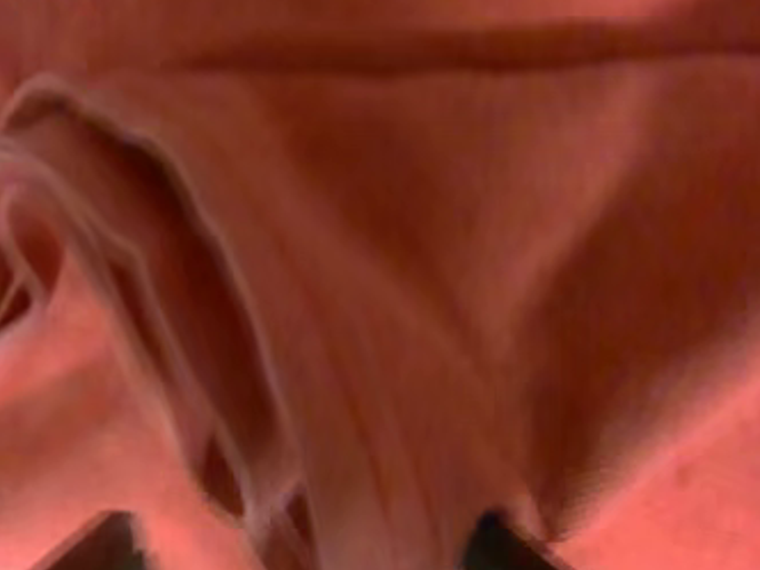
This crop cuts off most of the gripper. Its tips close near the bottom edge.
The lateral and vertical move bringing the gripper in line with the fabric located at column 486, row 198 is 27 millimeters to the right and 37 millimeters up.
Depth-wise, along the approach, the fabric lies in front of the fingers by 31 millimeters.
